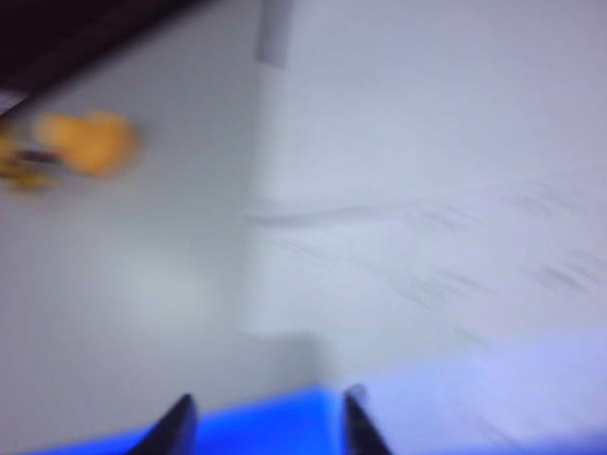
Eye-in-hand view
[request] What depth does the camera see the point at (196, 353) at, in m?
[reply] 0.227
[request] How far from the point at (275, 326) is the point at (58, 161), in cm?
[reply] 27.1
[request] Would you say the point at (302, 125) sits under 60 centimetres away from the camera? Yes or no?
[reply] yes
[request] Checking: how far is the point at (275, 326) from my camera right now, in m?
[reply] 0.218
